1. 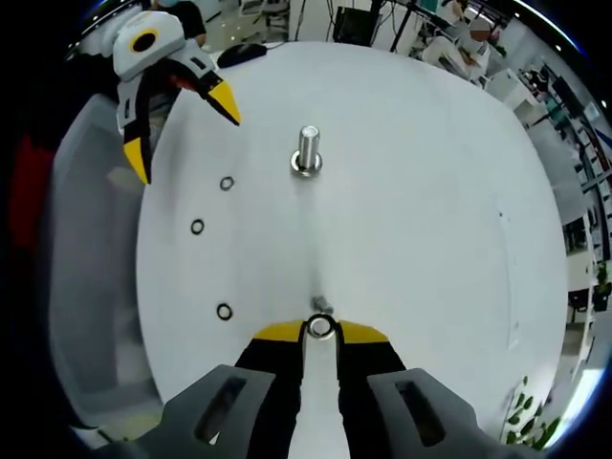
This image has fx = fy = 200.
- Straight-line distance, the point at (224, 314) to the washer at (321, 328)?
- 0.120 meters
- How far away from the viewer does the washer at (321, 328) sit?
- 0.126 meters
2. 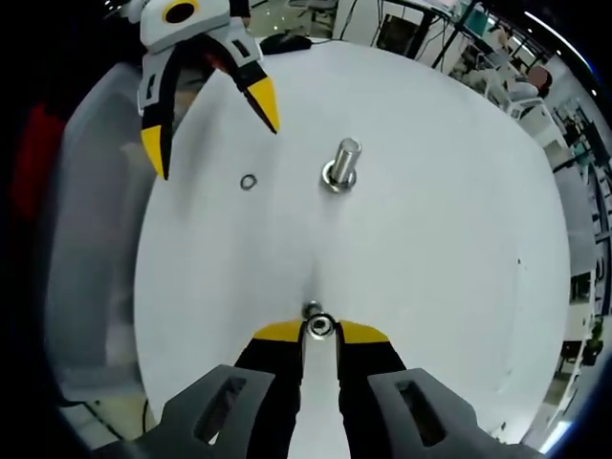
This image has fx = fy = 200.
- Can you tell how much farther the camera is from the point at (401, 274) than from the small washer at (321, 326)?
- 0.072 meters
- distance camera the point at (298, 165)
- 0.216 meters
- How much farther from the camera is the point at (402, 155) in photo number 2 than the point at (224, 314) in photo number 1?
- 0.044 meters
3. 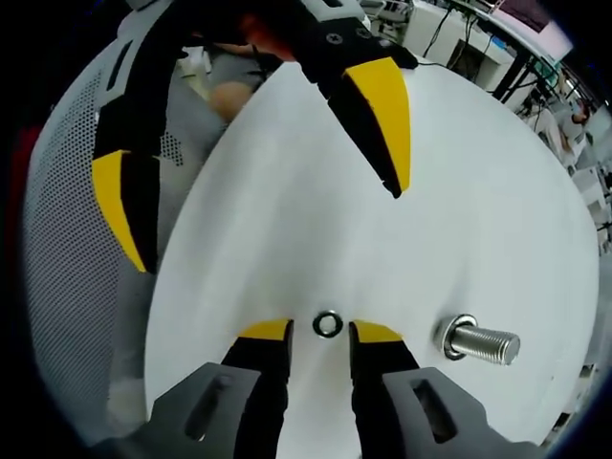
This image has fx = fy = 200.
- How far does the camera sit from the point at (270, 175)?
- 0.150 meters
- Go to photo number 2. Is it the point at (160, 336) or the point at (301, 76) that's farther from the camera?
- the point at (301, 76)
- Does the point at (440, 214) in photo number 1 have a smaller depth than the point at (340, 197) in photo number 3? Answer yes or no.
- no
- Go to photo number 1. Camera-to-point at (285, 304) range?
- 0.196 meters
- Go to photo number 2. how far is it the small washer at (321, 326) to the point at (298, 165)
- 0.166 meters
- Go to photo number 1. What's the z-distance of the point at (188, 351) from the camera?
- 0.172 meters
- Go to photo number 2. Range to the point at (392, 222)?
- 0.210 meters
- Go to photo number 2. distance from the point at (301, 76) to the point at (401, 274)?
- 0.323 meters
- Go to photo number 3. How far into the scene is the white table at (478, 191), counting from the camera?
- 0.144 meters
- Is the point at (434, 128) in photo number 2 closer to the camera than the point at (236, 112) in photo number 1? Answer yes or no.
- no
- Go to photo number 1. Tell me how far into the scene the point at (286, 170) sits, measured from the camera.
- 0.231 meters
